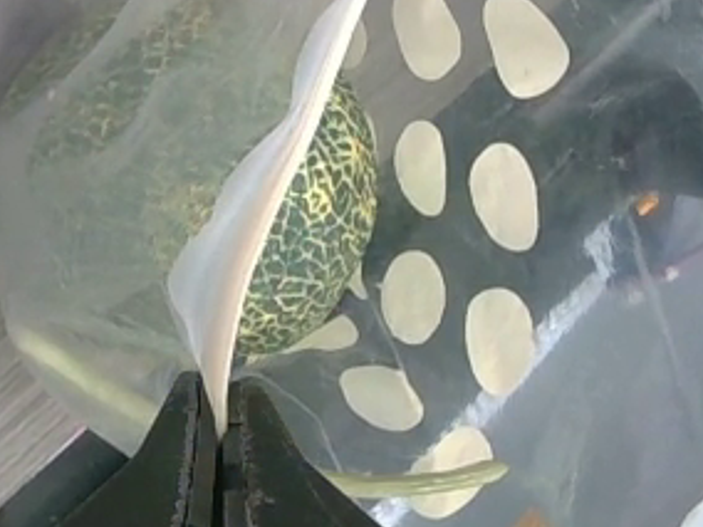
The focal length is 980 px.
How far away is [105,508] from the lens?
0.299ft

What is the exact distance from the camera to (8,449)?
1.134ft

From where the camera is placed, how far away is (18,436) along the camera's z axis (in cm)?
34.8

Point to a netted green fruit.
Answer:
[194, 164]

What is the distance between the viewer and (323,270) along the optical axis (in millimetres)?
168

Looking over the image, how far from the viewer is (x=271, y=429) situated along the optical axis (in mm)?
120

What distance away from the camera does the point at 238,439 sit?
0.115 meters
